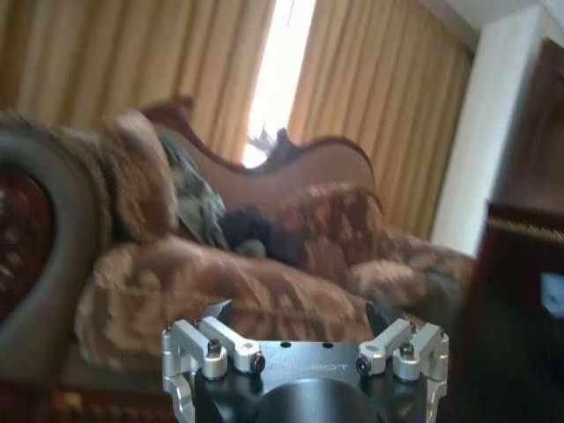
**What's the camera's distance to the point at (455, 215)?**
About 271 cm.

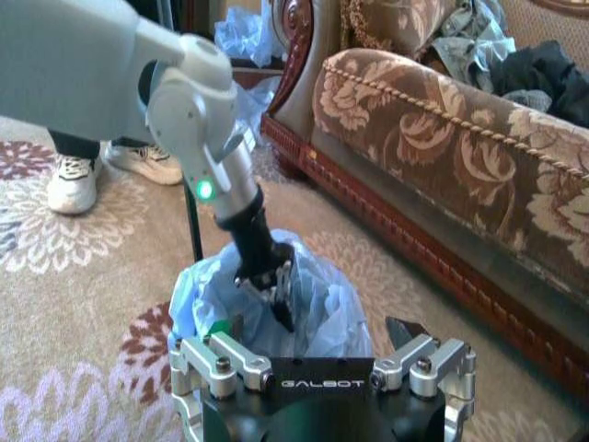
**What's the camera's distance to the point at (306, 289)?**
About 48 cm.

